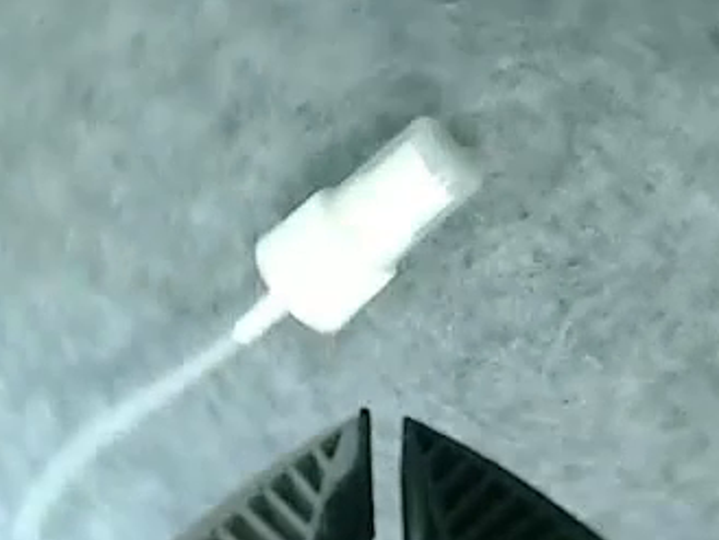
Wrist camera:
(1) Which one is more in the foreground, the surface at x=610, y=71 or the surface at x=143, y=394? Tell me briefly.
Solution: That would be the surface at x=610, y=71.
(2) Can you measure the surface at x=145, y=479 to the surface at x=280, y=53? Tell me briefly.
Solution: They're about 122 mm apart.
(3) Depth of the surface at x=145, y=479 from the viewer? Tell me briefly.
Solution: It's 268 mm away.
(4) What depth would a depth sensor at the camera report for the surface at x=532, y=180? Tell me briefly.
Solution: Somewhere near 200 mm.
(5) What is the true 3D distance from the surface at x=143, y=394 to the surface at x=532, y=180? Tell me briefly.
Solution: Around 117 mm.
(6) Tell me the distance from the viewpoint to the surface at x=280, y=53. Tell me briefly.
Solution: 212 mm from the camera.
